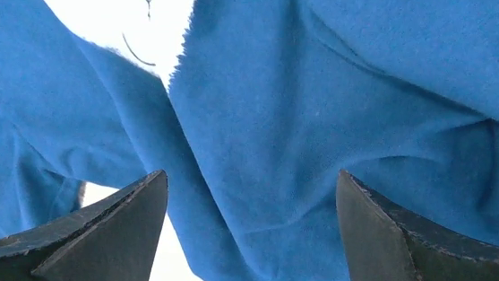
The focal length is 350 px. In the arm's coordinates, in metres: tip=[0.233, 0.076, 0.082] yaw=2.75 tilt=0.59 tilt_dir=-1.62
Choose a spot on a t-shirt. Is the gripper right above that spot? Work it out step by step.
T-shirt: pixel (345, 57)
Where the gripper would land: (276, 136)
Gap right in the image ≈ 0.036 m
Gap up in the image ≈ 0.045 m
Image right, in the arm's axes = (cos(yaw), sin(yaw)) = (cos(2.75), sin(2.75)) = (-0.924, 0.382)
Image up, in the arm's axes = (-sin(yaw), cos(yaw)) = (-0.382, -0.924)
Move = gap right × image right + gap up × image up = 0.036 × (-0.924, 0.382) + 0.045 × (-0.382, -0.924) = (-0.050, -0.028) m
Goal = tip + move = (0.233, 0.076) + (-0.050, -0.028) = (0.183, 0.048) m
Length of the move = √((-0.050)² + (-0.028)²) = 0.057 m
Lined up (within 0.02 m)? 0.057 ≥ 0.02, so no
